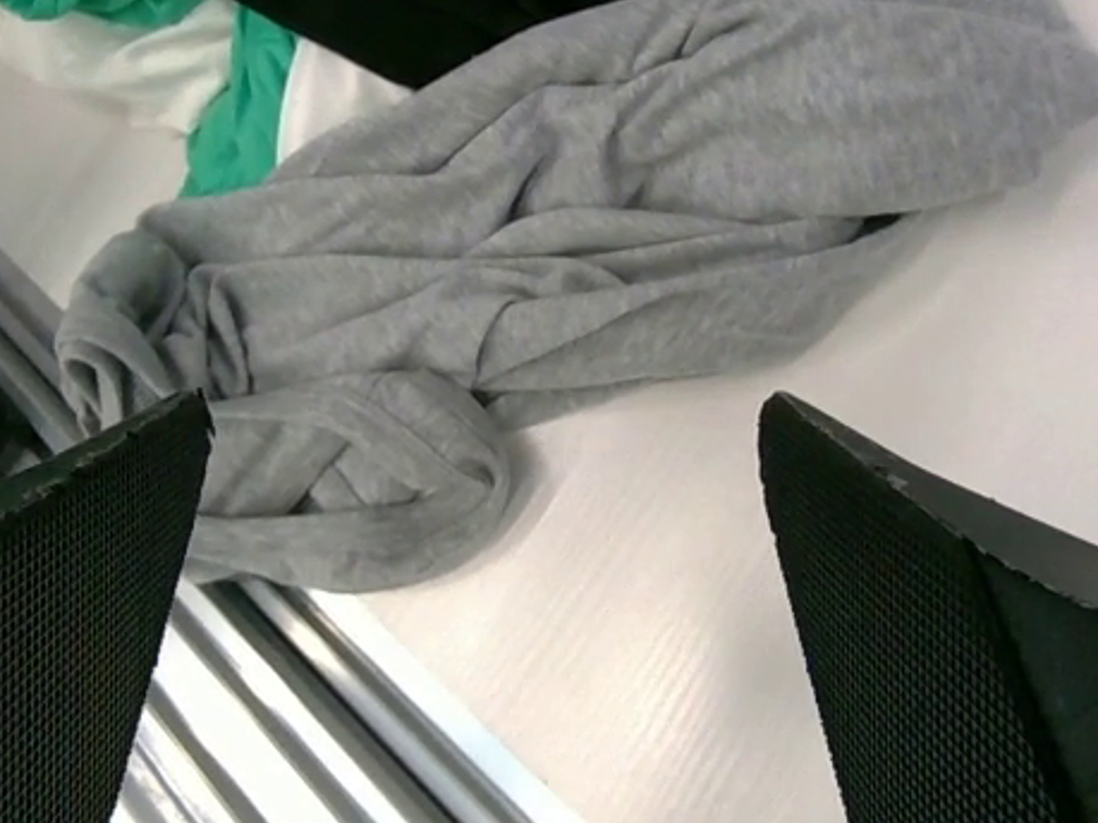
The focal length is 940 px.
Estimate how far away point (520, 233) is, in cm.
34.1
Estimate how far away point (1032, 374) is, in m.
0.289
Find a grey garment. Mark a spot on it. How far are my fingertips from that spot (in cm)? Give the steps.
Where the fingertips would meet: pixel (476, 408), depth ≈ 14.9 cm
Grey garment: pixel (651, 190), depth ≈ 33.1 cm
Ahead = object depth - fingertip depth = 33.1 - 14.9 = 18.2 cm
Right of the fingertips ≈ 5.7 cm
Down from the fingertips ≈ -5.2 cm
Distance = sqrt(ahead^2 + right^2 + down^2) = sqrt(18.2^2 + 5.7^2 + (-5.2)^2) = 19.8 cm
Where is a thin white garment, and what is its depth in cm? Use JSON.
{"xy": [161, 75], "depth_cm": 43.3}
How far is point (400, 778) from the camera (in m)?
0.328
